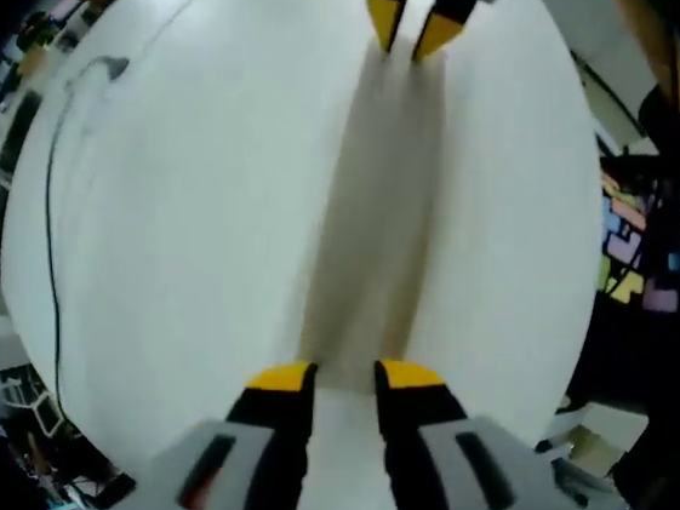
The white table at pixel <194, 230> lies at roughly 6.0 inches from the camera.
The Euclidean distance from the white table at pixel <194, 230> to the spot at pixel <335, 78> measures 5.9 inches.
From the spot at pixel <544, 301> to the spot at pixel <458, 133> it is 5.7 inches.
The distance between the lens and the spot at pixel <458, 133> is 6.0 inches.
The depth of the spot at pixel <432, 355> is 5.8 inches.
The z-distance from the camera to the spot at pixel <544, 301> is 5.7 inches.
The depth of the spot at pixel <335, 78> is 6.2 inches.
